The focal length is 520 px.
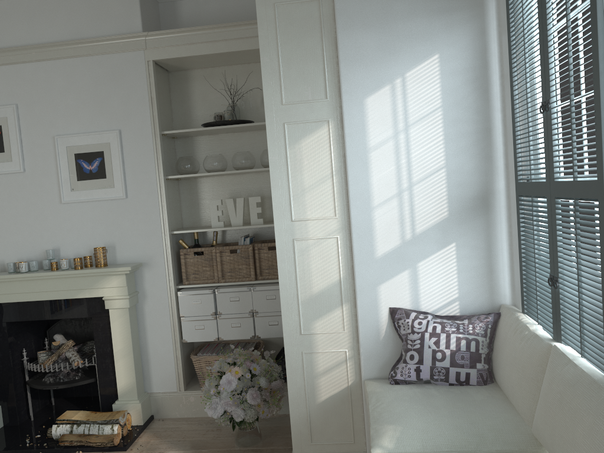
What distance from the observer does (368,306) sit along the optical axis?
107 inches

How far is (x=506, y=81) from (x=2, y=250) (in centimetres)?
367

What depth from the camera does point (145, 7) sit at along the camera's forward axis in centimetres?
382

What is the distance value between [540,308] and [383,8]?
160 centimetres

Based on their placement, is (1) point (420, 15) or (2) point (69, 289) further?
(2) point (69, 289)

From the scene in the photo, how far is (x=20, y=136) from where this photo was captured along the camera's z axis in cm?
387

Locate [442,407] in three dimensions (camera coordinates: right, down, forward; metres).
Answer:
(0.60, 0.77, 2.23)

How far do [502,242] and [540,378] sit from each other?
807mm

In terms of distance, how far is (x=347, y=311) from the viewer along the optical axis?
276cm

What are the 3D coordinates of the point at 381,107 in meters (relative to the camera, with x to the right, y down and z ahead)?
(0.40, -0.60, 2.63)

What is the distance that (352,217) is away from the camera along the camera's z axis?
269cm

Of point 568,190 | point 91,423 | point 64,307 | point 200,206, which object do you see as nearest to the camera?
point 568,190

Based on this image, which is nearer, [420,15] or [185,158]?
[420,15]

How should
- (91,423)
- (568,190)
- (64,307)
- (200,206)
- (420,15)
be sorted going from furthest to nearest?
(200,206), (64,307), (91,423), (420,15), (568,190)

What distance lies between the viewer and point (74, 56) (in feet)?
12.4

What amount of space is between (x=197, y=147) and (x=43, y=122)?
1.13 meters

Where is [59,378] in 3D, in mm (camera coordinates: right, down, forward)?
(-1825, 1142, 3933)

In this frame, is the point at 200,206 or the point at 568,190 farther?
the point at 200,206

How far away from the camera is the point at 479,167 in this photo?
261 centimetres

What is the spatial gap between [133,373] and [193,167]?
1.56 m

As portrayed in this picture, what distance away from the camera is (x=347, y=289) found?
9.02 ft

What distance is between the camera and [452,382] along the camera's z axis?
2471 mm

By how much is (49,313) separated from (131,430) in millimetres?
1039
